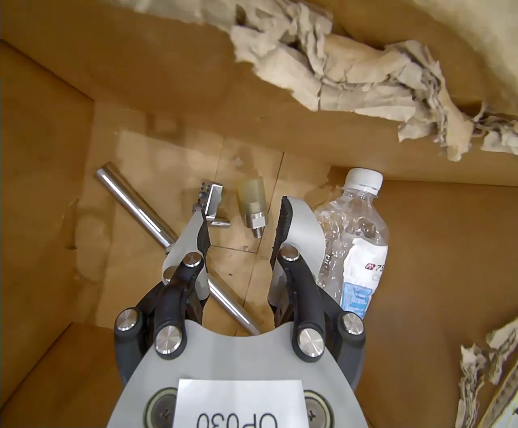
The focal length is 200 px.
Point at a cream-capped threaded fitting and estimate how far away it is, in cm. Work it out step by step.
Position in the image: (251, 202)
Edges: (239, 210), (266, 206)
Apparent size = sqrt((266 - 239)**2 + (210 - 206)**2) = 27 px
Actual size ~ 2.5 cm
Depth = focal length * actual size / apparent size = 200 * 2.5 / 27 = 18.5 cm
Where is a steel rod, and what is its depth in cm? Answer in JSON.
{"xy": [133, 202], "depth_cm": 16.8}
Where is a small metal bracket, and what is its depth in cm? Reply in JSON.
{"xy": [213, 200], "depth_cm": 16.8}
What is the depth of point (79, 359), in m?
0.161
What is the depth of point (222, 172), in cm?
18.5
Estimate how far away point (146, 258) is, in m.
0.190
